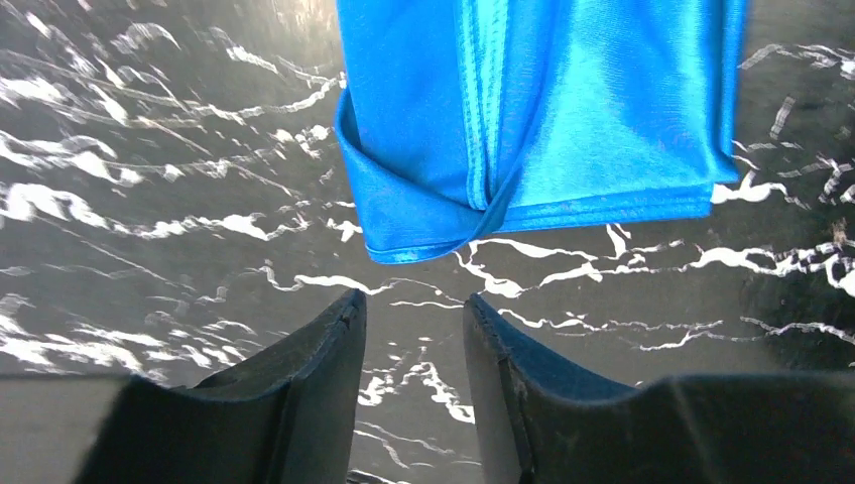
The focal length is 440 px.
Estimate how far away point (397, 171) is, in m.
0.21
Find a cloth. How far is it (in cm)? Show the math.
Location: (535, 113)
Opposite edges: (337, 132), (732, 132)
Size in pixels = 732 - 337 = 395 px
Real size ≈ 17.1 cm
Distance = focal length * real size / size in pixels = 440 * 17.1 / 395 = 19.0 cm
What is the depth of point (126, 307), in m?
0.33
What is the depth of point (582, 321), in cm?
24.4
